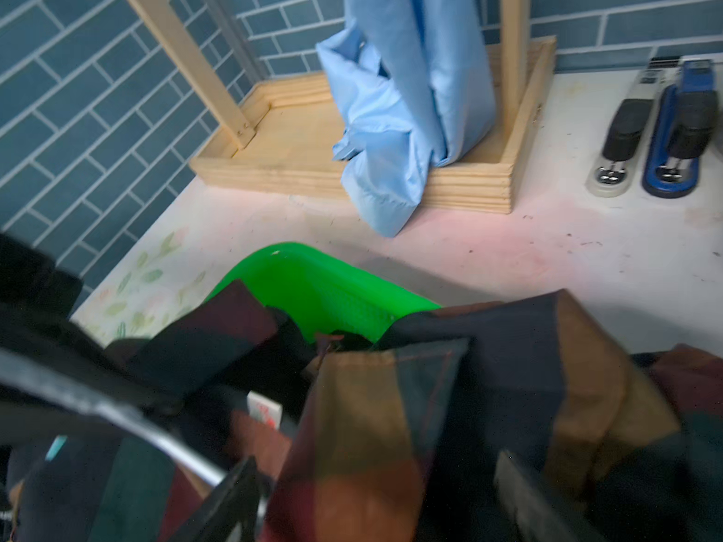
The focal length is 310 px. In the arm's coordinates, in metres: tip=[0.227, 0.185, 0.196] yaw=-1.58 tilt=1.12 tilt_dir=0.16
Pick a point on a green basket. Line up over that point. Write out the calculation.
Green basket: at (331, 296)
Going straight down, the gripper lands at: (453, 505)
Offset right in the picture ≈ -0.075 m
Offset up in the picture ≈ 0.143 m
Picture right, in the arm's axes = (cos(yaw), sin(yaw)) = (cos(-1.58), sin(-1.58)) = (-0.009, -1.000)
Picture up, in the arm's axes = (-sin(yaw), cos(yaw)) = (1.000, -0.009)
Move = offset right · picture right + offset up · picture up = -0.075 · (-0.009, -1.000) + 0.143 · (1.000, -0.009) = (0.144, 0.074) m
Goal = tip + move = (0.227, 0.185) + (0.144, 0.074) = (0.371, 0.259) m
Length of the move = √(0.144² + 0.074²) = 0.162 m
Lined up to begin with (within 0.02 m)? 0.162 ≥ 0.02, so no
